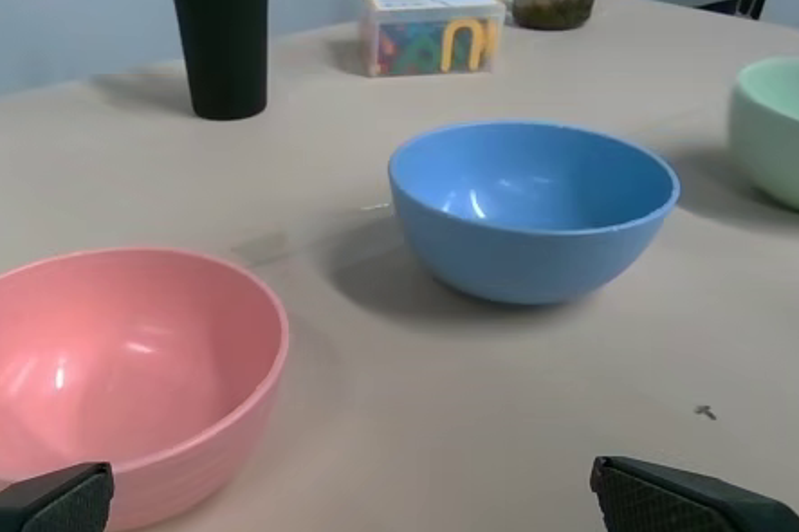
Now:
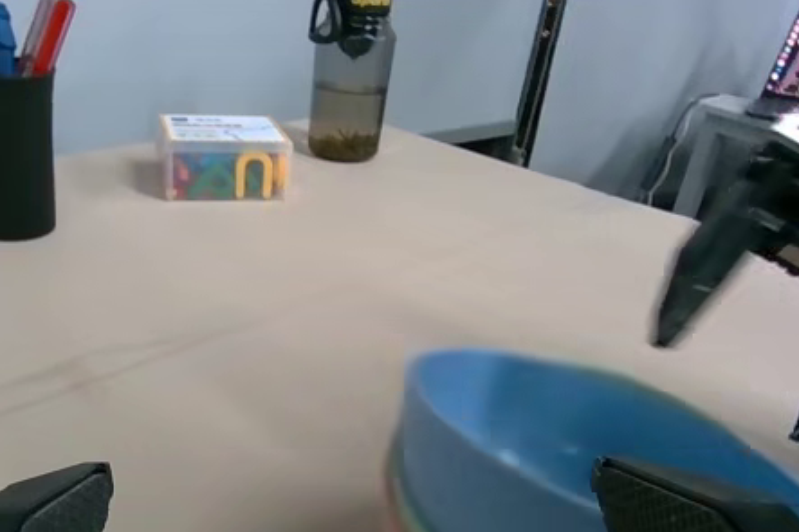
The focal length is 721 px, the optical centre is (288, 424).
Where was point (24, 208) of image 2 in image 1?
[238, 87]
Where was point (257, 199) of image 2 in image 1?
[463, 71]
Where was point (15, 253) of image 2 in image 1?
[223, 133]
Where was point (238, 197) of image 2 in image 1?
[444, 70]
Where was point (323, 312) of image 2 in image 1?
hidden
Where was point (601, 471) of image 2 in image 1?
on the gripper
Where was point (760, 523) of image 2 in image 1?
on the gripper
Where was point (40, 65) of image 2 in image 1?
out of view
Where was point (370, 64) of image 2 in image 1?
out of view
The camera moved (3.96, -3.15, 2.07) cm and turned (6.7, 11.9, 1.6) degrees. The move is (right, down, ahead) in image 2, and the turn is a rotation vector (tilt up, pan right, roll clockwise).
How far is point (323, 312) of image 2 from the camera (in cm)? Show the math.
Same point in image 1: hidden, so can't triangulate
Estimated depth ~ 47.9 cm
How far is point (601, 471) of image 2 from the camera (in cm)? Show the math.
Same point in image 1: it moves with the camera, so can't triangulate
Estimated depth ~ 10.3 cm
